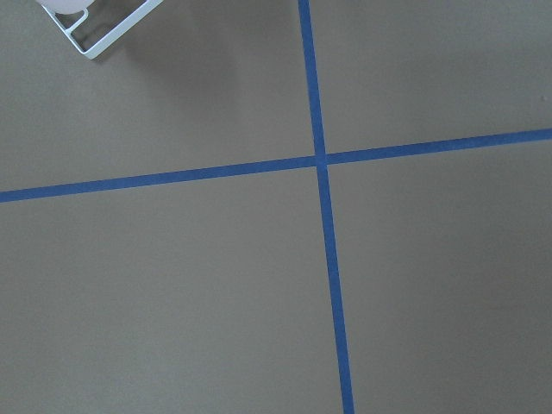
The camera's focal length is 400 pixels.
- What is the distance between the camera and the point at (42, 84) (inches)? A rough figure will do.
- 15in.
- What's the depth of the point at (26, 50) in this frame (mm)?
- 379mm.
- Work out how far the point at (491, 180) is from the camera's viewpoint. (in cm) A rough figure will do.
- 36cm.
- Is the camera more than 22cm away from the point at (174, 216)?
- Yes.
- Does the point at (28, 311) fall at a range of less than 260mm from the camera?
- No.
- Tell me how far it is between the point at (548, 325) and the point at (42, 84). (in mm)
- 517mm.
